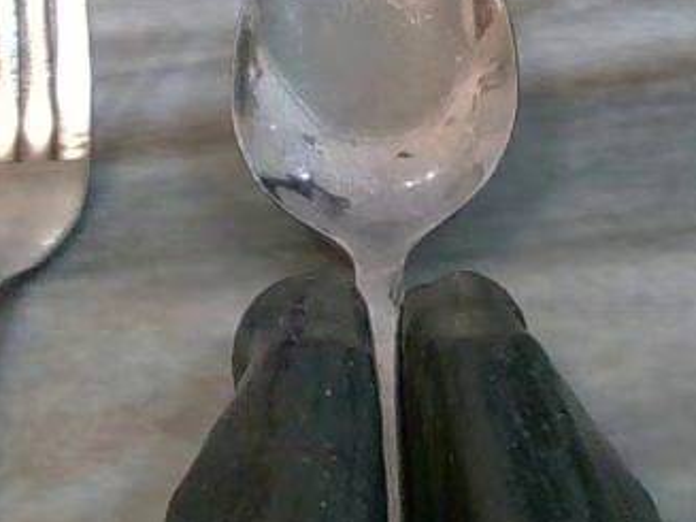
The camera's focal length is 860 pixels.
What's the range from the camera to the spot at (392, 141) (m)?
Maybe 0.12 m.
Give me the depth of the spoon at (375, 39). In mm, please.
Depth: 125 mm.
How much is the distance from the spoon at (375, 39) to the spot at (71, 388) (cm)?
Close to 6 cm.
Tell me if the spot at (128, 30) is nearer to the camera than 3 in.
No
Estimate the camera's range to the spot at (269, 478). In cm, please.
I'd estimate 6 cm.
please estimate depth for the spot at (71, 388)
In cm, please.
The camera is 11 cm from the spot at (71, 388).
